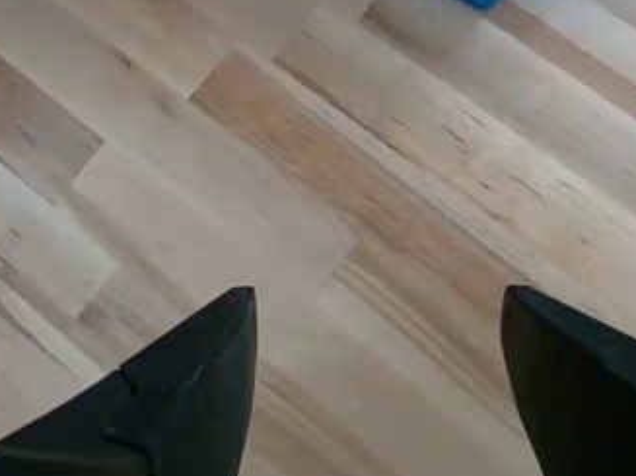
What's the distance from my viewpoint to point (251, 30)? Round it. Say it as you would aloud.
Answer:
Thirty-four centimetres
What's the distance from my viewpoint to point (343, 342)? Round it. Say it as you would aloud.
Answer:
Thirty-one centimetres
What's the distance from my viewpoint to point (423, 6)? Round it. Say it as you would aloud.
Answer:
Thirty-four centimetres
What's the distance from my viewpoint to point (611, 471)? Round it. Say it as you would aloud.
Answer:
Seven centimetres
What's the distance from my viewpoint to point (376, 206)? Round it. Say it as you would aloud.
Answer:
Thirty-two centimetres
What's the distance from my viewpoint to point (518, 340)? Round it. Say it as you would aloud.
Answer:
Ten centimetres
